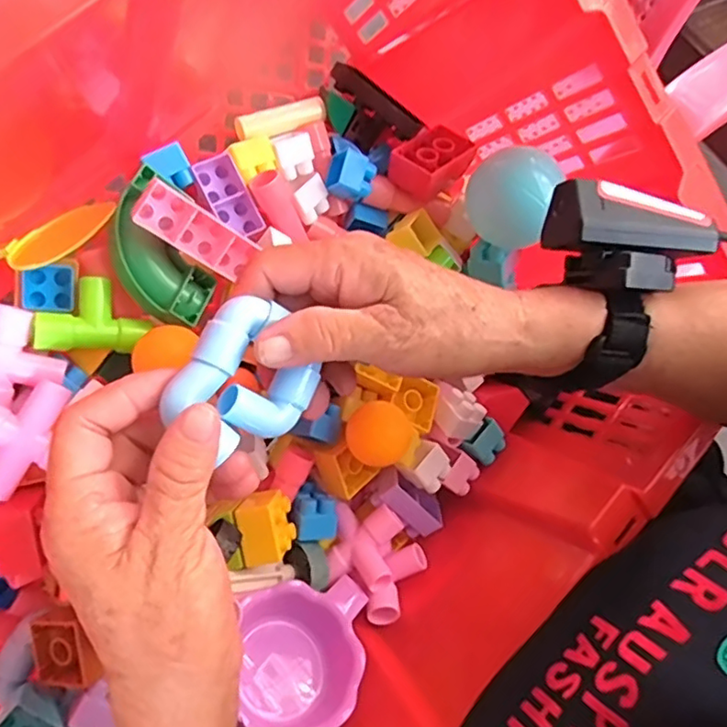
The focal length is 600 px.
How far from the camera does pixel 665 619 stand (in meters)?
0.230

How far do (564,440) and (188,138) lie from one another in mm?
290

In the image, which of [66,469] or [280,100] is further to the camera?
[280,100]

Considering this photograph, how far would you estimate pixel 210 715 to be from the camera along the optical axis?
20.6 cm

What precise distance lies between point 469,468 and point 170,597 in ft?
0.705

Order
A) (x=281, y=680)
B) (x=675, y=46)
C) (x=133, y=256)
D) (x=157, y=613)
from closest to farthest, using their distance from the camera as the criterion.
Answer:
(x=157, y=613), (x=133, y=256), (x=281, y=680), (x=675, y=46)

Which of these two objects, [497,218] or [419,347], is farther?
[497,218]

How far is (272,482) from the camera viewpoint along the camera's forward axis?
1.160 ft

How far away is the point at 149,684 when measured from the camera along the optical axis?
198mm

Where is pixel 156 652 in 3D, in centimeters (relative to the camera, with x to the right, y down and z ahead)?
(-6.8, 9.5, 19.9)

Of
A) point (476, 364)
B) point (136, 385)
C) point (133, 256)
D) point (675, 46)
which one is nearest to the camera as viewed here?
point (136, 385)

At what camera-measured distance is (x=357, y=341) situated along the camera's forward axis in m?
0.241

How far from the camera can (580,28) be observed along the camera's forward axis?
29.1 centimetres

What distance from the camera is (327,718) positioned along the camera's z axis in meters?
0.300

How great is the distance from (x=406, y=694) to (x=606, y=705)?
110 millimetres

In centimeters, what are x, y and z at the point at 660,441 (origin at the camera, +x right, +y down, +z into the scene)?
(16.7, 4.4, 33.9)

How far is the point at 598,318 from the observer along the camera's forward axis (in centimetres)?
26.6

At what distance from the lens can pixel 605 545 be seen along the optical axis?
12.08 inches

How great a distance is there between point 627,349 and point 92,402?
0.225 meters

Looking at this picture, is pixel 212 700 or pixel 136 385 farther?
pixel 136 385

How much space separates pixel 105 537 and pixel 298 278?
12.1 centimetres

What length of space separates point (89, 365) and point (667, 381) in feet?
0.975

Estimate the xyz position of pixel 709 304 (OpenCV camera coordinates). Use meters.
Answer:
(0.160, -0.027, 0.279)
